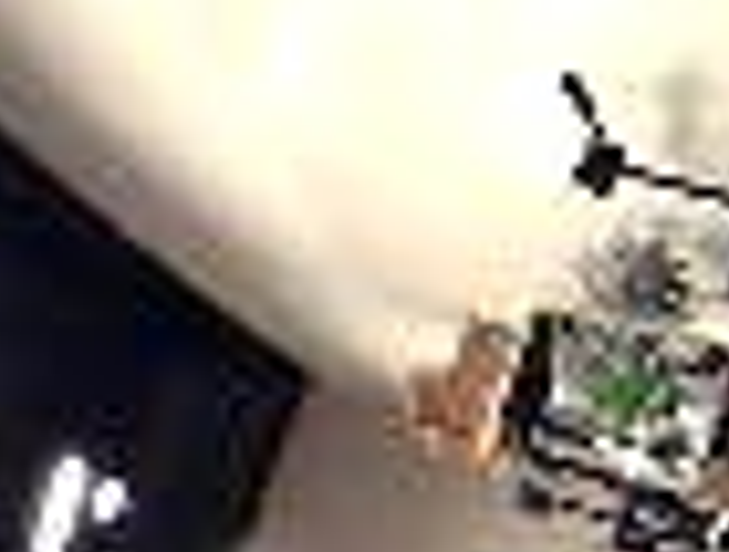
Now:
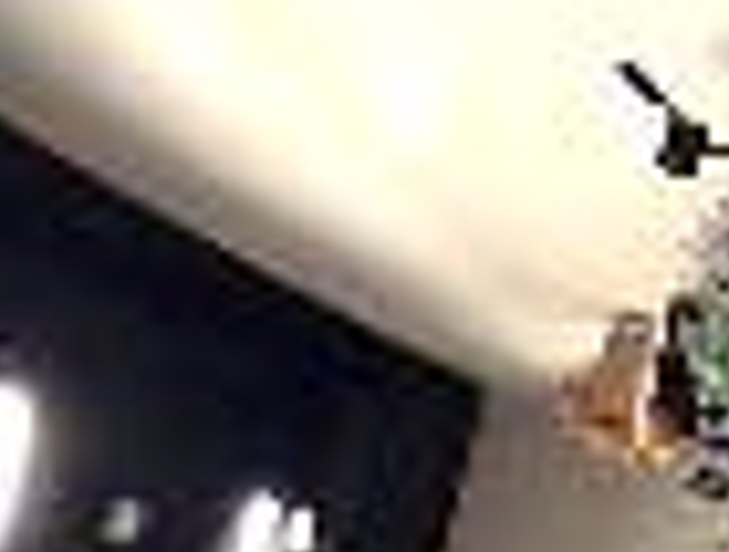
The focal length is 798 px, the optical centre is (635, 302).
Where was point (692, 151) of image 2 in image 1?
[609, 171]
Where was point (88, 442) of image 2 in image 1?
out of view
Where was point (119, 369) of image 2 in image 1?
out of view
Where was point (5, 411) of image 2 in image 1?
out of view
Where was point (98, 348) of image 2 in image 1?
out of view
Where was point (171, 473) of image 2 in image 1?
out of view
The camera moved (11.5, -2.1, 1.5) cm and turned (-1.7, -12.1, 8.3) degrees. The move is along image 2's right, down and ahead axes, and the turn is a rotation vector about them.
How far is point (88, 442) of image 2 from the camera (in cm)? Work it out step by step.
In image 1: out of view, so can't triangulate
Depth by eye ≈ 353.6 cm
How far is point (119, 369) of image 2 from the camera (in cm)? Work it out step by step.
In image 1: out of view, so can't triangulate
Depth by eye ≈ 369.3 cm
